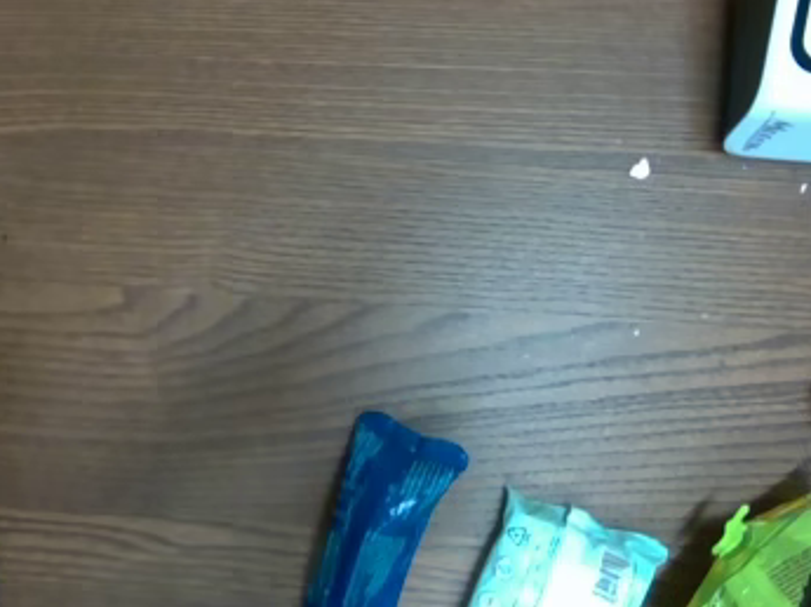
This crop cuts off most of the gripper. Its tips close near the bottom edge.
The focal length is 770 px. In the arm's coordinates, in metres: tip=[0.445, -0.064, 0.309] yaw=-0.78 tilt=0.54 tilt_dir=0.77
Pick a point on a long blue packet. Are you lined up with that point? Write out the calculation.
Long blue packet: at (407, 467)
Going straight down, the gripper lands at: (376, 449)
Error right in the image ≈ 0.015 m
Error up in the image ≈ -0.008 m
Image right, in the arm's axes = (cos(yaw), sin(yaw)) = (cos(-0.78), sin(-0.78)) = (0.711, -0.703)
Image up, in the arm's axes = (-sin(yaw), cos(yaw)) = (0.703, 0.711)
Move = error right × image right + error up × image up = 0.015 × (0.711, -0.703) + (-0.008) × (0.703, 0.711) = (0.005, -0.016) m
Target = tip + move = (0.445, -0.064) + (0.005, -0.016) = (0.450, -0.080) m
Distance to move = √(0.005² + (-0.016)²) = 0.017 m
Lined up (within 0.02 m)? 0.017 < 0.02, so yes
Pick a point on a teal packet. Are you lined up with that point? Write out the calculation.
Teal packet: at (567, 572)
Going straight down, the gripper lands at: (376, 449)
Error right in the image ≈ 0.094 m
Error up in the image ≈ -0.059 m
Image right, in the arm's axes = (cos(yaw), sin(yaw)) = (cos(-0.78), sin(-0.78)) = (0.711, -0.703)
Image up, in the arm's axes = (-sin(yaw), cos(yaw)) = (0.703, 0.711)
Move = error right × image right + error up × image up = 0.094 × (0.711, -0.703) + (-0.059) × (0.703, 0.711) = (0.025, -0.108) m
Target = tip + move = (0.445, -0.064) + (0.025, -0.108) = (0.470, -0.172) m
Distance to move = √(0.025² + (-0.108)²) = 0.111 m
Lined up (within 0.02 m)? 0.111 ≥ 0.02, so no
